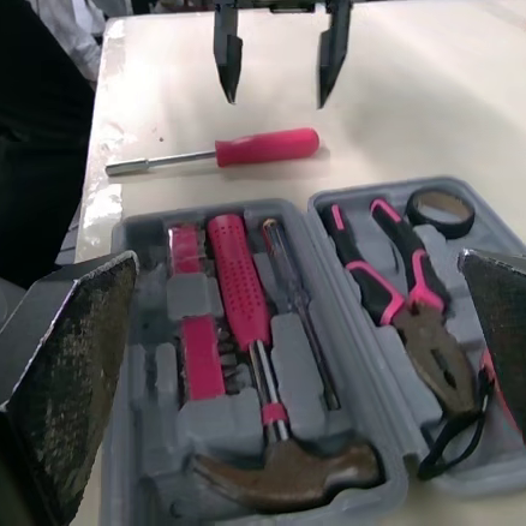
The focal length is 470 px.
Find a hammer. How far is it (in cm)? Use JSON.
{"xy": [297, 478], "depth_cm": 18.8}
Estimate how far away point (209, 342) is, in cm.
23.6
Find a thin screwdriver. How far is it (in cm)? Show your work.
Location: (292, 144)
Opposite edges: (106, 166), (319, 141)
Size in the image = √((319 − 106)² + (166 − 141)²) = 214 px
Actual size ≈ 17.5 cm
Depth = focal length × actual size / size in the image = 470 × 17.5 / 214 = 38.4 cm
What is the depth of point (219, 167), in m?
0.38
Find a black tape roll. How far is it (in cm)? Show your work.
Location: (436, 198)
Opposite edges: (410, 199), (472, 223)
Size in the image = √((472 − 410)² + (223 − 199)²) = 66 px
Actual size ≈ 4.2 cm
Depth = focal length × actual size / size in the image = 470 × 4.2 / 66 = 29.9 cm
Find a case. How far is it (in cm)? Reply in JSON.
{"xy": [155, 430], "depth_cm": 21.1}
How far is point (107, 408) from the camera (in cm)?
7.9
